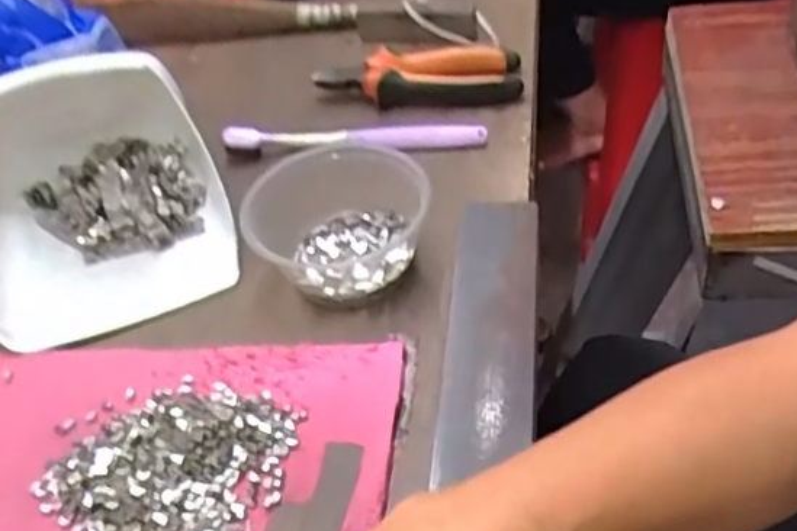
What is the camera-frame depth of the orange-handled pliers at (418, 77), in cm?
62.4
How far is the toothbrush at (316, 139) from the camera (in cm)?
58.5
